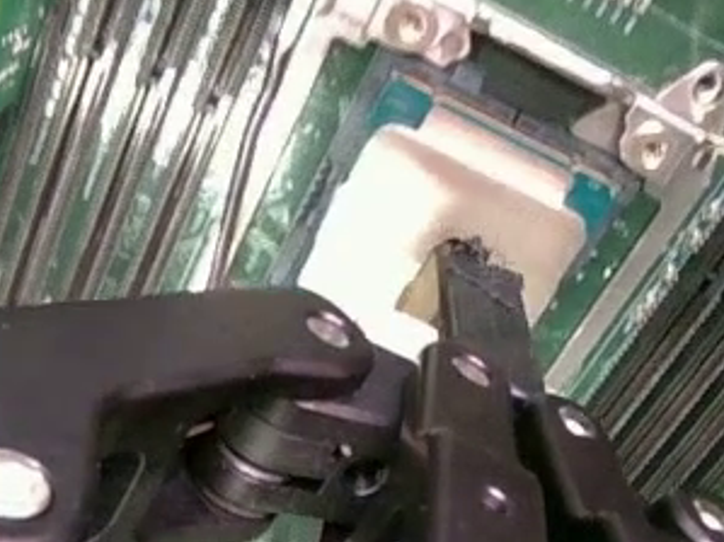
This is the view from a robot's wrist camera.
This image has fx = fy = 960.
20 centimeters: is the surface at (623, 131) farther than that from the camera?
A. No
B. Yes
A
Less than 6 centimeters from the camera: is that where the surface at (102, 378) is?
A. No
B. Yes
A
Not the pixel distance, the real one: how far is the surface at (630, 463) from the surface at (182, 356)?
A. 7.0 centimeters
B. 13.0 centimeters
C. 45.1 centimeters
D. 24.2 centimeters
B
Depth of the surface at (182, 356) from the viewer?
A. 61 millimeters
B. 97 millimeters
B
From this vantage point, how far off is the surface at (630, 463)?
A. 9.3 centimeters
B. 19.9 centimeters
B
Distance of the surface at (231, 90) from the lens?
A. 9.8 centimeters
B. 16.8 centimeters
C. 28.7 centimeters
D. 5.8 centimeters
B
